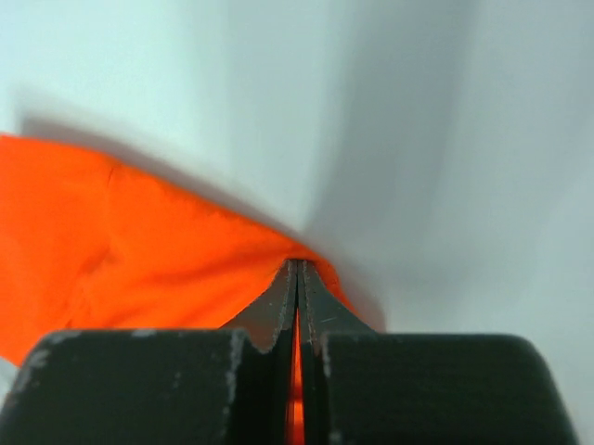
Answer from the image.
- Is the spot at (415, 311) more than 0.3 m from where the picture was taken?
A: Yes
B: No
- B: No
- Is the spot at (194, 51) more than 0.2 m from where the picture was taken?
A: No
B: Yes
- A: No
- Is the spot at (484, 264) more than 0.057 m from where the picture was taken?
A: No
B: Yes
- B: Yes
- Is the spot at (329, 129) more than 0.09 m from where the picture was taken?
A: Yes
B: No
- A: Yes
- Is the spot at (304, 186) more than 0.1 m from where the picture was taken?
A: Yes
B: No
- A: Yes
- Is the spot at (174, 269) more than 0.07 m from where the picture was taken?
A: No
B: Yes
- B: Yes
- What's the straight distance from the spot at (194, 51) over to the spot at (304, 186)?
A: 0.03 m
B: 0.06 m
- B: 0.06 m
